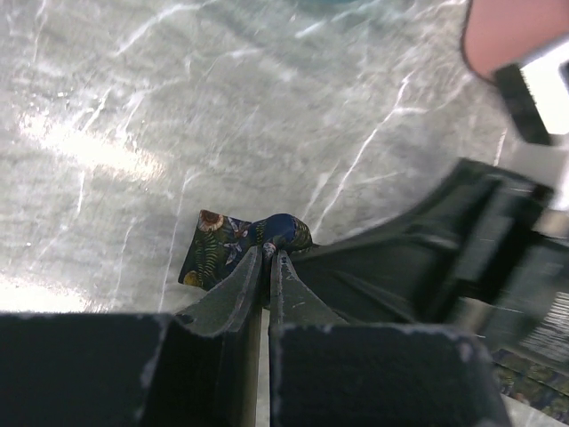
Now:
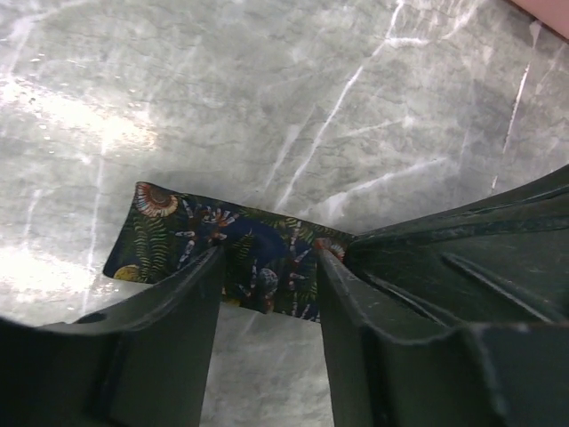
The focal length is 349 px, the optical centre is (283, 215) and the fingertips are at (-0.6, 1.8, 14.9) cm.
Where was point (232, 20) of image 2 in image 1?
[281, 94]
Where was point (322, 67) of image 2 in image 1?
[346, 129]
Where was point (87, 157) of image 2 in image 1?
[171, 193]
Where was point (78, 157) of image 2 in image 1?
[165, 194]
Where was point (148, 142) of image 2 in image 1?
[216, 184]
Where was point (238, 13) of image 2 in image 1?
[286, 89]
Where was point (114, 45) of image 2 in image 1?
[197, 111]
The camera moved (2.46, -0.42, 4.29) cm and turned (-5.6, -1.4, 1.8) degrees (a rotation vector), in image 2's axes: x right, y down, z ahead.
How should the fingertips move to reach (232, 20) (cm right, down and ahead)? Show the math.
In image 1: (281, 94)
Lens distortion: small
With the camera's turn undone = (281, 94) rotated by (5.6, 1.4, -1.8) degrees = (285, 54)
Disparity in x = 285 - 232 = 53 px
Pixels from centre = 285 - 283 = 2 px
Depth = (focal length * move right - pixels from centre * move ahead) / disparity = (349 * 2.46 - 2 * 4.29) / 53 = (858.54 - 8.58) / 53 = 849.96 / 53 = 16.0 cm
Right of the camera = (x - centre x) * depth / focal length = (232 - 283) * 16.0 / 349 = -2.3 cm
Down from the camera = (y - centre y) * depth / focal length = (20 - 215) * 16.0 / 349 = -8.9 cm
From the fingertips = (right, down, depth) - fingertips = (-2.3, -8.9, 16.0) - (-0.6, 1.8, 14.9) = (-1.7, -10.7, 1.1) cm
Between the fingers? no
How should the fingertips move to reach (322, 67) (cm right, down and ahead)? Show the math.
In image 1: (346, 129)
Lens distortion: small
With the camera's turn undone = (346, 129) rotated by (5.6, 1.4, -1.8) degrees = (354, 89)
Disparity in x = 354 - 322 = 32 px
Pixels from centre = 354 - 283 = 71 px
Depth = (focal length * move right - pixels from centre * move ahead) / disparity = (349 * 2.46 - 71 * 4.29) / 32 = (858.54 - 304.59) / 32 = 553.95 / 32 = 17.3 cm
Right of the camera = (x - centre x) * depth / focal length = (322 - 283) * 17.3 / 349 = 1.9 cm
Down from the camera = (y - centre y) * depth / focal length = (67 - 215) * 17.3 / 349 = -7.3 cm
From the fingertips = (right, down, depth) - fingertips = (1.9, -7.3, 17.3) - (-0.6, 1.8, 14.9) = (2.5, -9.1, 2.4) cm
Between the fingers? no
